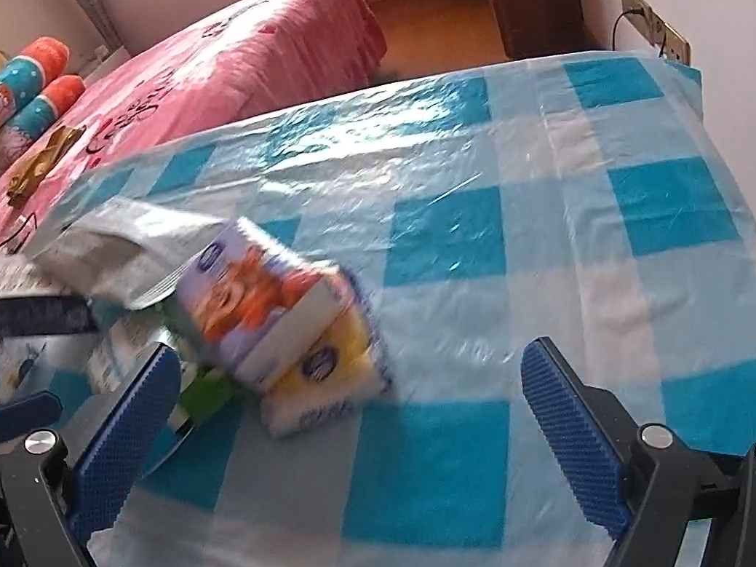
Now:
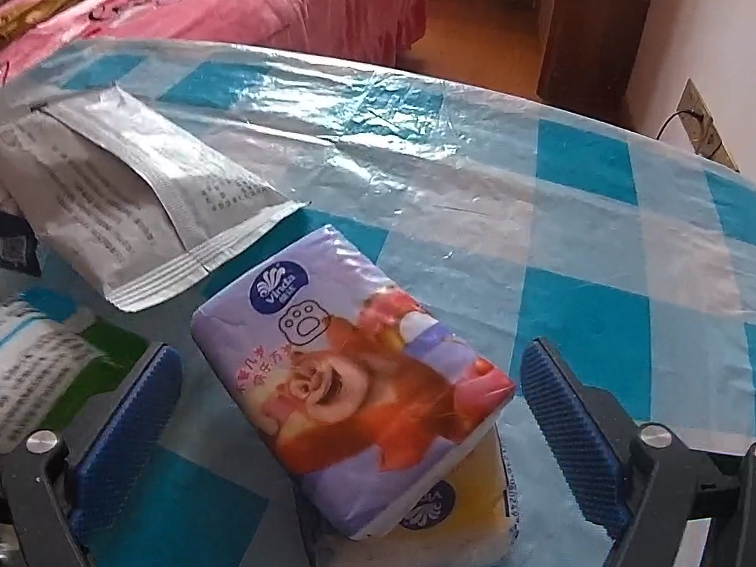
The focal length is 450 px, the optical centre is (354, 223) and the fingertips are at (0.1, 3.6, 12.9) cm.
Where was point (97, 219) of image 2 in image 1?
[117, 273]
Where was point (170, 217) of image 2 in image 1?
[156, 257]
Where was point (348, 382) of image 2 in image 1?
[235, 293]
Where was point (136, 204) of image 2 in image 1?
[136, 257]
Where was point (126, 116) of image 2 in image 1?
[122, 211]
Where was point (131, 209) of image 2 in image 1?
[133, 261]
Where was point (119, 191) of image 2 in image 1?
[126, 254]
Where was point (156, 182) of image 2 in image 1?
[145, 241]
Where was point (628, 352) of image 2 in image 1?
[481, 232]
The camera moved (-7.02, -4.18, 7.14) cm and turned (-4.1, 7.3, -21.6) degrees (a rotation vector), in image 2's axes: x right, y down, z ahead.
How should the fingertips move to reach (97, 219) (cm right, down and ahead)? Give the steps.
Match in image 1: (117, 273)
Lens distortion: too large to triangulate
Depth ≈ 13.5 cm
Right of the camera ≈ -8.7 cm
Down from the camera ≈ -0.1 cm
From the fingertips = (right, down, depth) - fingertips = (-8.7, -0.1, 13.5) - (0.1, 3.6, 12.9) = (-8.8, -3.7, 0.6) cm
If I closed now, would that point be between the fingertips? no
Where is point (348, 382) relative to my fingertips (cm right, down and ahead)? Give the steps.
Match in image 1: (235, 293)
Lens distortion: small
Corrected for the turn = (235, 293) rotated by (4.1, -7.3, 21.6) degrees = (161, 202)
Shift in x = 161 - 348 = -187 px
Pixels from centre = 161 - 354 = -193 px
Depth = (focal length × move right - pixels from centre × move ahead) / shift = (450 × (-7.02) - (-193) × 7.14) / (-187) = (-3159 - (-1378.02)) / (-187) = -1780.98 / (-187) = 9.5 cm
Right of the camera = (x - centre x) × depth / focal length = (348 - 354) × 9.5 / 450 = -0.1 cm
Down from the camera = (y - centre y) × depth / focal length = (382 - 223) × 9.5 / 450 = 3.4 cm
From the fingertips = (right, down, depth) - fingertips = (-0.1, 3.4, 9.5) - (0.1, 3.6, 12.9) = (-0.2, -0.2, -3.4) cm
If I closed now, would that point be between the fingertips? maybe
